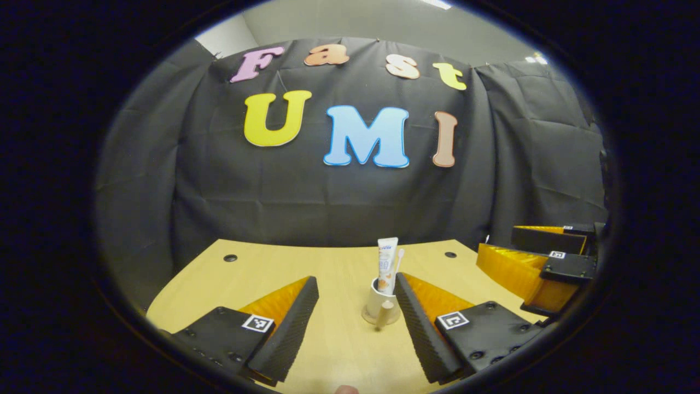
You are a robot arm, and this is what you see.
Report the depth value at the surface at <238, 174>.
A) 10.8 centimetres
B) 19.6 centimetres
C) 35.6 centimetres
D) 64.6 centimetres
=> D)
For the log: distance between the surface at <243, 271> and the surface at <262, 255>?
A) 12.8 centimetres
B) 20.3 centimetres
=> A)
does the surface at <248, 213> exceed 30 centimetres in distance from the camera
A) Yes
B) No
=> A)
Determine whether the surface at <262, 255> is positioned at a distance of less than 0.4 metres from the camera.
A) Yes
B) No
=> B)
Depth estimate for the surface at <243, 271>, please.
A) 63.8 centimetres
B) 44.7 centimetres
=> B)
